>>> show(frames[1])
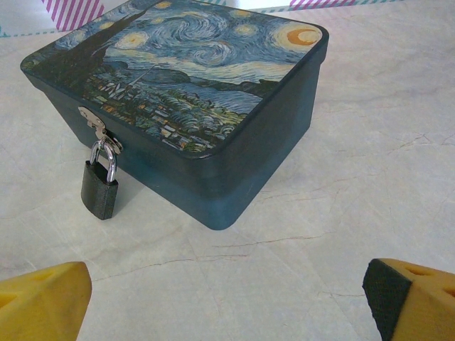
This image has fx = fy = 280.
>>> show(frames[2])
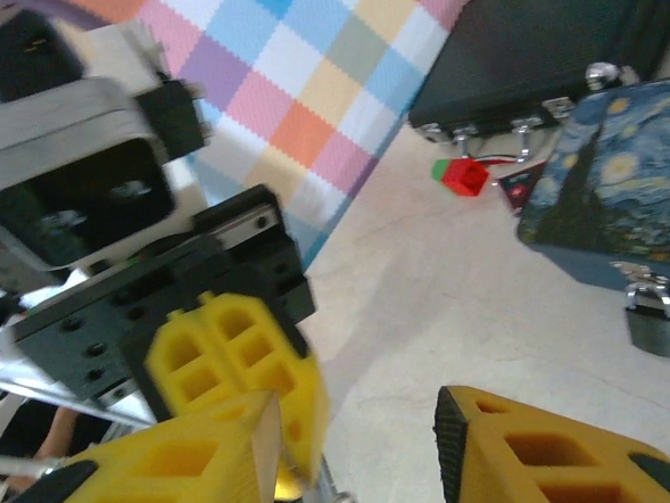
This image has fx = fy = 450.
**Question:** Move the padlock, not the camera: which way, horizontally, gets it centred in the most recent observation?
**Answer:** Left

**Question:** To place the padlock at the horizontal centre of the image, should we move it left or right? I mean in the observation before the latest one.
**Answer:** Right

